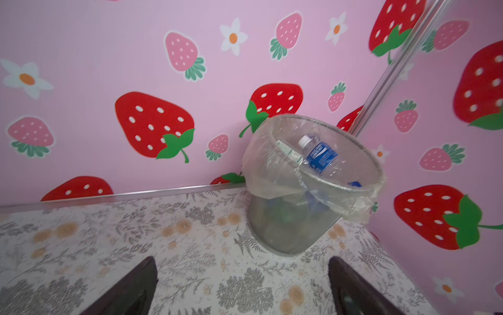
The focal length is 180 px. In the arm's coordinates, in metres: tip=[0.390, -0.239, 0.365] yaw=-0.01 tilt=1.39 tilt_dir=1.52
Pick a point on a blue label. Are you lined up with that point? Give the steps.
Blue label: at (320, 156)
Where the gripper would land, going straight down: below the picture
Gap right in the picture ≈ 0.207 m
Gap up in the picture ≈ 0.301 m
Picture right, in the arm's axes = (cos(yaw), sin(yaw)) = (cos(-0.01), sin(-0.01)) = (1.000, -0.010)
Picture up, in the arm's axes = (-sin(yaw), cos(yaw)) = (0.010, 1.000)
Move = gap right · picture right + gap up · picture up = 0.207 · (1.000, -0.010) + 0.301 · (0.010, 1.000) = (0.210, 0.299) m
Target = tip + move = (0.390, -0.239) + (0.210, 0.299) = (0.600, 0.060) m
Distance to move = √(0.210² + 0.299²) = 0.365 m
Lined up (within 0.02 m)? 0.365 ≥ 0.02, so no
